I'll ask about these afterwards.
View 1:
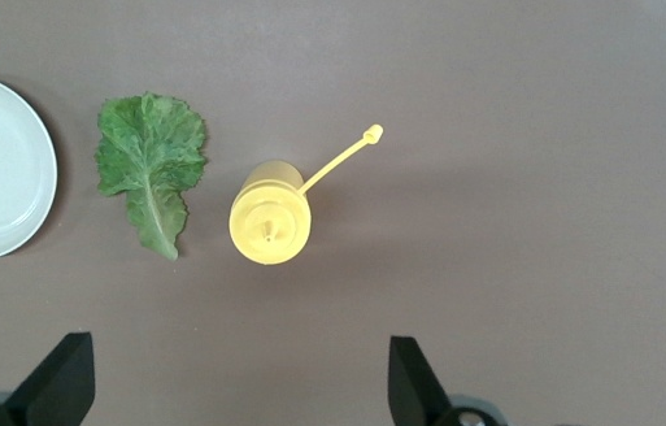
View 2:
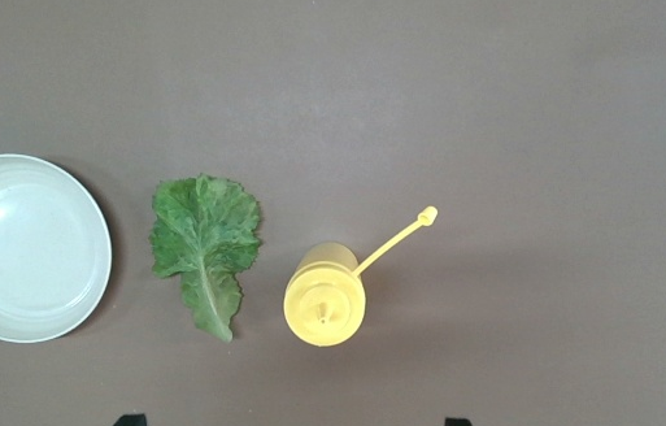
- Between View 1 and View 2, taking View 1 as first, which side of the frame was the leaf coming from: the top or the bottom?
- the top
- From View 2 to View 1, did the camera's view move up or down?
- down
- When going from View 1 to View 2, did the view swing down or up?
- up
